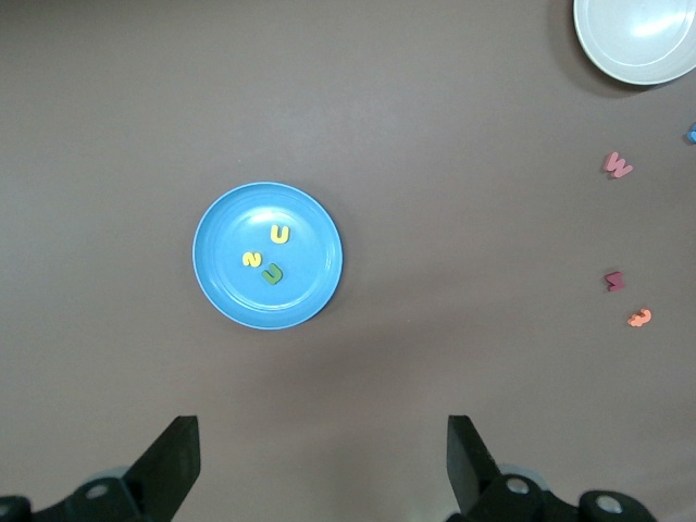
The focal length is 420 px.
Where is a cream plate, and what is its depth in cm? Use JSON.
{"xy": [636, 44], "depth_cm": 53.8}
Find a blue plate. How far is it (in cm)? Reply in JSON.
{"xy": [224, 282], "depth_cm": 57.6}
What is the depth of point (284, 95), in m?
0.546
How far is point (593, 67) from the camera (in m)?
0.547
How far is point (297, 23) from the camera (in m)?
0.532
